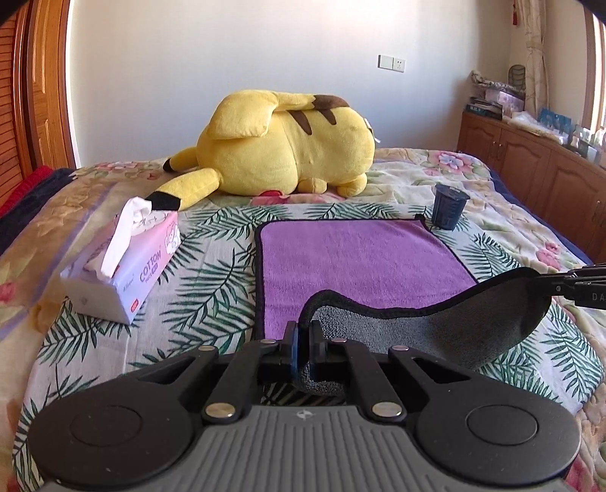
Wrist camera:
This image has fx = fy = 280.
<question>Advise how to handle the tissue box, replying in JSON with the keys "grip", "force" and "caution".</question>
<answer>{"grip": "hold it by two opposite sides", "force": "gentle", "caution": "avoid crushing the box or pulling on the tissue sticking out of the top"}</answer>
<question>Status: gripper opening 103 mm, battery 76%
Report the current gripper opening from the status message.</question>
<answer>The gripper opening is 103 mm.</answer>
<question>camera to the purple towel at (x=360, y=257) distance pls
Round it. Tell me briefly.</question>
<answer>0.35 m, roughly.</answer>
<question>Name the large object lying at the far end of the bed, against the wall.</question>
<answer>a yellow plush toy</answer>
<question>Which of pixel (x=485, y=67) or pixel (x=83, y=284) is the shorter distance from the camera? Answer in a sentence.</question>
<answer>Pixel (x=83, y=284) is closer to the camera.</answer>
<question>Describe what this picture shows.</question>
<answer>A black gripper holds a grey cloth with dark edging over a bed, where a purple cloth, a tissue box, a small dark cup and a big yellow plush toy rest on patterned bedding.</answer>
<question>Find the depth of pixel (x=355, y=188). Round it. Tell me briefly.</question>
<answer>Close to 0.60 m.</answer>
